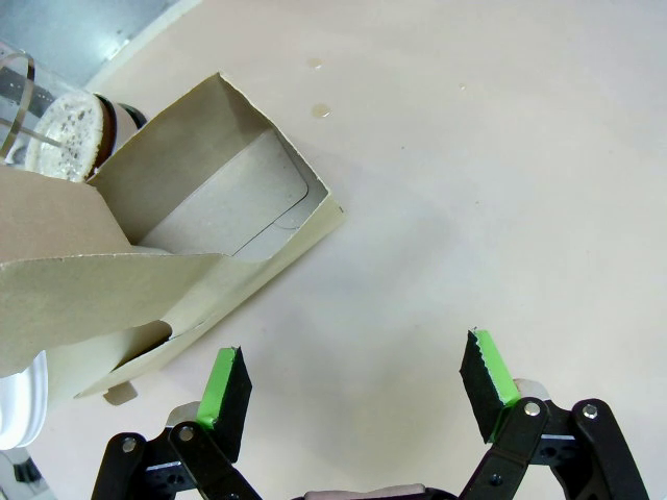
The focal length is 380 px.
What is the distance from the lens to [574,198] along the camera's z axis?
0.720 feet

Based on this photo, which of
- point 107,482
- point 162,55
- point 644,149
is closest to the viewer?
point 107,482

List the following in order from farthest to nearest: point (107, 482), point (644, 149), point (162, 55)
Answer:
point (162, 55) > point (644, 149) > point (107, 482)

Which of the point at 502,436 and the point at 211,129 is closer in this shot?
the point at 502,436

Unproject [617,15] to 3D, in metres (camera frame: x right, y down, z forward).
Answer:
(0.253, -0.214, 0.215)

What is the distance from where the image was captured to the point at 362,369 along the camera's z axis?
235 mm

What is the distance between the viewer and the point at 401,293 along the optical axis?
234mm

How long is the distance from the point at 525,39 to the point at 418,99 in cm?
10.6

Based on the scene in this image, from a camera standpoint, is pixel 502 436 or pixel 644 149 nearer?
pixel 502 436

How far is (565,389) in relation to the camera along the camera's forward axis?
21.4 cm

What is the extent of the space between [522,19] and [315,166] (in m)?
0.20

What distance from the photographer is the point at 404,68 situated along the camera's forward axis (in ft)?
0.79

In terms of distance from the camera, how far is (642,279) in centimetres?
20.8

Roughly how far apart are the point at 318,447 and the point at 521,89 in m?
0.29

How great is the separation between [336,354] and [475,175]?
0.15 meters

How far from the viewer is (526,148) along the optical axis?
0.23 meters

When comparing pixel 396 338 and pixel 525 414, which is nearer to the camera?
pixel 525 414

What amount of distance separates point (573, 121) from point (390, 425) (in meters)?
0.25

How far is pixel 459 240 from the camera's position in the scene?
230 millimetres

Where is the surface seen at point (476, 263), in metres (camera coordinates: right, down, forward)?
(0.091, 0.005, 0.228)

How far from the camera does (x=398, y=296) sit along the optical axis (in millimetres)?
234

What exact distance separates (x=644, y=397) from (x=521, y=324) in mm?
133

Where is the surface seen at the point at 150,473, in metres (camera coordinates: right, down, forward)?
(-0.049, 0.058, 0.081)
